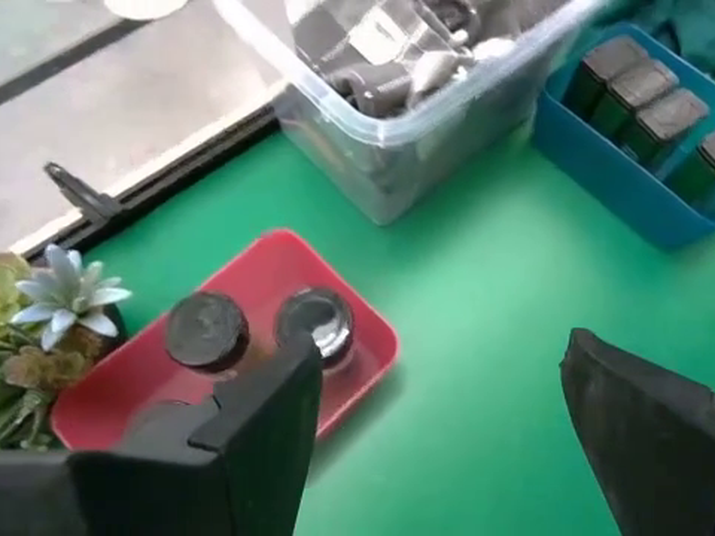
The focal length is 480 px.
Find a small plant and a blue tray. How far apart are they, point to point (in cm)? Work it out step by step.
Small plant: pixel (66, 289), depth ≈ 28.6 cm
Blue tray: pixel (624, 186), depth ≈ 40.0 cm
Offset in the image plane ≈ 39.6 cm
Depth offset = 40.0 − 28.6 = 11.4 cm
Total distance = √(offset in the image plane² + depth offset²) = √(39.6² + 11.4²) = 41.2 cm
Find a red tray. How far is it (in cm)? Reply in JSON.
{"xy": [139, 378], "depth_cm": 32.8}
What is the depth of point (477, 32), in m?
0.332
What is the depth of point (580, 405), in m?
0.096
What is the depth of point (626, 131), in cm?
38.7
